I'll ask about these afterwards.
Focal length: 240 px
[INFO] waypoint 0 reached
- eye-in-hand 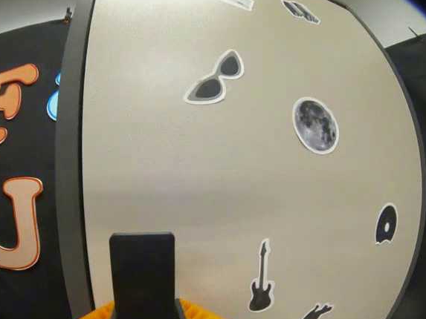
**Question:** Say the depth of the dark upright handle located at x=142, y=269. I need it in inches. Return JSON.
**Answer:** {"result_in": 4.0}

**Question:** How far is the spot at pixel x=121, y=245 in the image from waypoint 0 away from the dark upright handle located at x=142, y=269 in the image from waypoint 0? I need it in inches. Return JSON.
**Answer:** {"result_in": 0.7}

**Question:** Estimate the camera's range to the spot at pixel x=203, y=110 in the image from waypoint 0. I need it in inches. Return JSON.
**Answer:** {"result_in": 6.5}

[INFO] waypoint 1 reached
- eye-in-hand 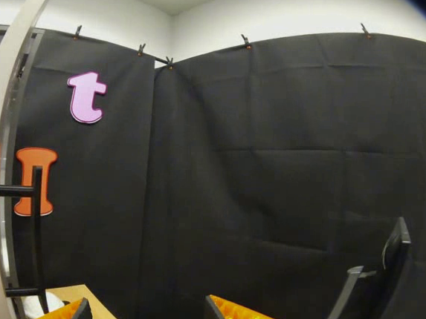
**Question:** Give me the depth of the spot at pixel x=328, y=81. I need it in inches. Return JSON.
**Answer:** {"result_in": 13.8}

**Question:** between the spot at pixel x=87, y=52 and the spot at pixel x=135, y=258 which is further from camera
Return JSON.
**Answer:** {"result": "spot at pixel x=135, y=258"}

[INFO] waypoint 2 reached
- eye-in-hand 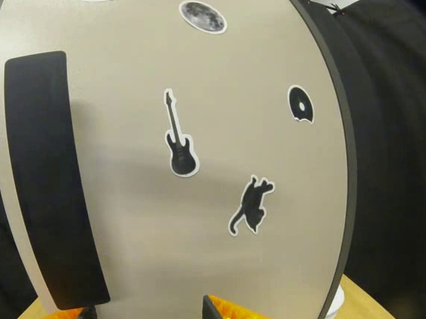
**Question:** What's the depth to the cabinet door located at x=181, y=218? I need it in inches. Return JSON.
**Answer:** {"result_in": 5.6}

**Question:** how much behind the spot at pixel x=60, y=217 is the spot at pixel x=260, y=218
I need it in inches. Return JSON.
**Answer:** {"result_in": 3.3}

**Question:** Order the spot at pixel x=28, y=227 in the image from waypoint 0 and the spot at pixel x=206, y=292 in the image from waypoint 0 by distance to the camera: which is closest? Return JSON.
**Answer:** {"result": "spot at pixel x=206, y=292 in the image from waypoint 0"}

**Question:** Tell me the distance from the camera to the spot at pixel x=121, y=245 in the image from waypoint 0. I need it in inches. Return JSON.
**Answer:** {"result_in": 4.0}

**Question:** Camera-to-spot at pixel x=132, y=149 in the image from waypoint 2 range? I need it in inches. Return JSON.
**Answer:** {"result_in": 5.1}

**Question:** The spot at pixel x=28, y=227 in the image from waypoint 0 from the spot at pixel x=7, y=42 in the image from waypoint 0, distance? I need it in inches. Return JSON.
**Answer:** {"result_in": 31.3}

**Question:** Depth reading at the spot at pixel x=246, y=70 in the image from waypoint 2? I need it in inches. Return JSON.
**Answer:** {"result_in": 6.7}

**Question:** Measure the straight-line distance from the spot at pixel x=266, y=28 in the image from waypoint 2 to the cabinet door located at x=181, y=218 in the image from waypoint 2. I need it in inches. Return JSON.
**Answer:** {"result_in": 7.9}

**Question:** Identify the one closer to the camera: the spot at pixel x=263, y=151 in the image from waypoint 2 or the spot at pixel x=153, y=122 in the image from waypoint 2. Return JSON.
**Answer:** {"result": "spot at pixel x=153, y=122 in the image from waypoint 2"}

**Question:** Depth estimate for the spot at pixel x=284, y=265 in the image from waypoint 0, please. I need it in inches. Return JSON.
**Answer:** {"result_in": 6.8}

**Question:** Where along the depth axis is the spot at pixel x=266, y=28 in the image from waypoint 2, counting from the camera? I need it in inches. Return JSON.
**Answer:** {"result_in": 7.4}

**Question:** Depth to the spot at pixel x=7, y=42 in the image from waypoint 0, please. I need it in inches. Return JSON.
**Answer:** {"result_in": 20.8}

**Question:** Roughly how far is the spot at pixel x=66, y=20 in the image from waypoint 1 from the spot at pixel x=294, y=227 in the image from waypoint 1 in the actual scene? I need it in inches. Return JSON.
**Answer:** {"result_in": 32.2}

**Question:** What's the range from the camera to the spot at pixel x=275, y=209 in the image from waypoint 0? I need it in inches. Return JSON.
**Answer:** {"result_in": 6.9}

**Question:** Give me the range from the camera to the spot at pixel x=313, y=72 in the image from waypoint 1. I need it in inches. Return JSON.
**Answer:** {"result_in": 14.4}

